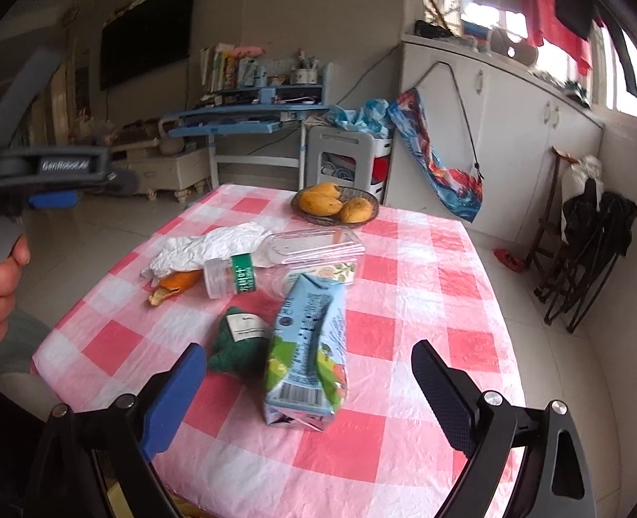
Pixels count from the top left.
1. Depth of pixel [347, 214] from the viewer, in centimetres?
About 40.4 centimetres
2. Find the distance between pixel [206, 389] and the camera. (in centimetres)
About 17.8 centimetres
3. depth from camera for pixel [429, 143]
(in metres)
About 1.051 metres
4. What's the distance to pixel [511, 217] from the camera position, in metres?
About 1.140 metres
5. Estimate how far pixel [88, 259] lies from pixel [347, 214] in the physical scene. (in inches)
About 53.8 inches
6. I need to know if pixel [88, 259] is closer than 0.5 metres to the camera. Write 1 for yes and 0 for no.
0
